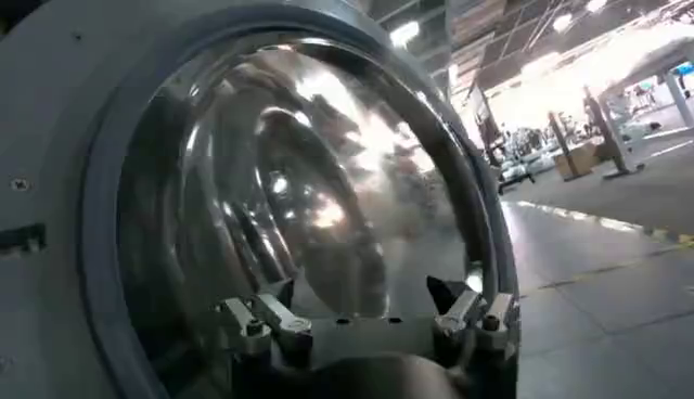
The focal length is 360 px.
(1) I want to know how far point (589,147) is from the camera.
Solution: 14.3 feet
